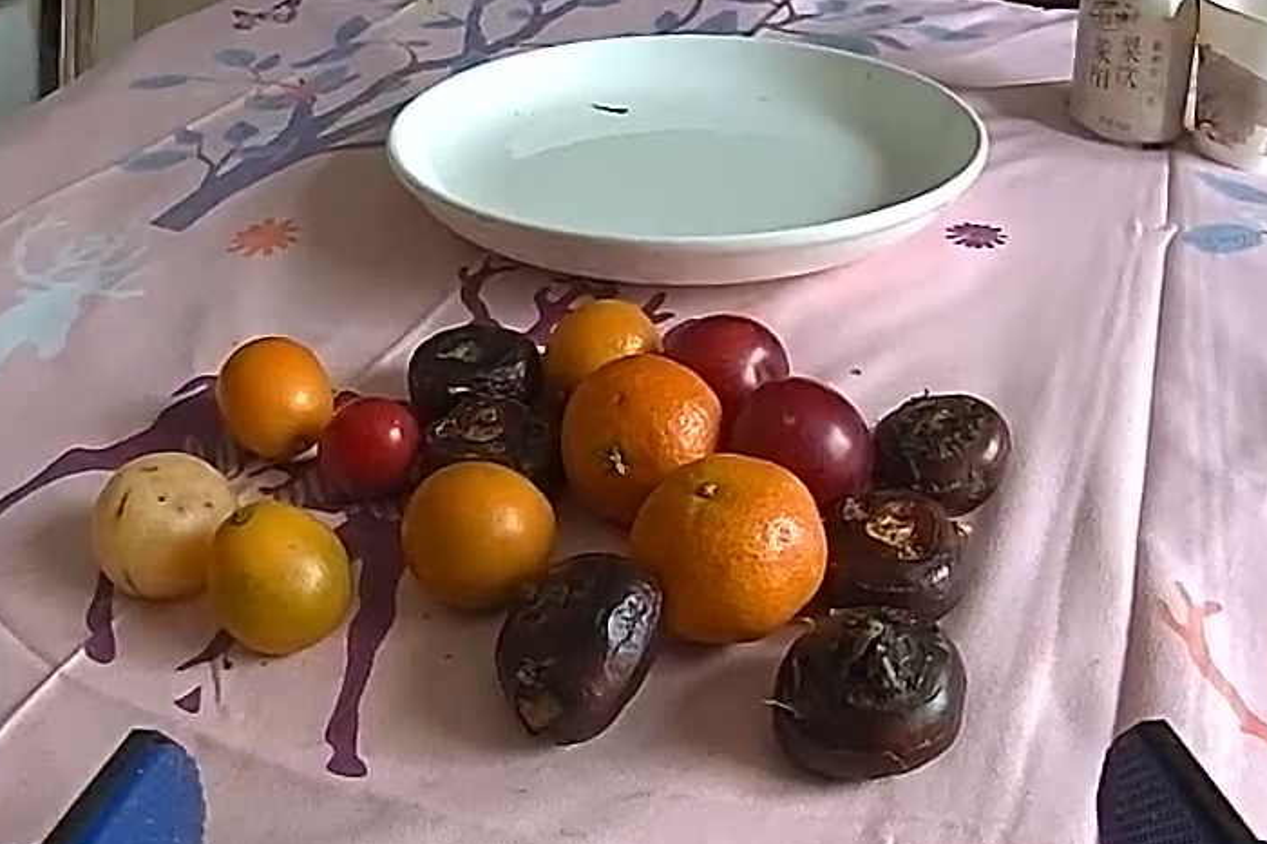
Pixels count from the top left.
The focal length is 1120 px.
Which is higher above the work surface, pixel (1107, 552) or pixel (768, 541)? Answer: pixel (768, 541)
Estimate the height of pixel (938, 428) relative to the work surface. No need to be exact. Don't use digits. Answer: eighteen millimetres
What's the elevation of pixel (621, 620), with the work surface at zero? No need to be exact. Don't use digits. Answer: twenty-four millimetres
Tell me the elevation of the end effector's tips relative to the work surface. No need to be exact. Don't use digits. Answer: ninety-two millimetres
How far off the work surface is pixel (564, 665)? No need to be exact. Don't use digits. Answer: nineteen millimetres
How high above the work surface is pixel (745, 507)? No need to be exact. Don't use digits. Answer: thirty-three millimetres
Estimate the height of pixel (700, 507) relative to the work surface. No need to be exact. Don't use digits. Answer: thirty-two millimetres
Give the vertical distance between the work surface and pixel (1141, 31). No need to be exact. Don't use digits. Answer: sixty-two millimetres
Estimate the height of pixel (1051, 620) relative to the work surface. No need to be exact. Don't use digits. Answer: zero millimetres
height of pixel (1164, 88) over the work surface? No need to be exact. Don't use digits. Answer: thirty-three millimetres
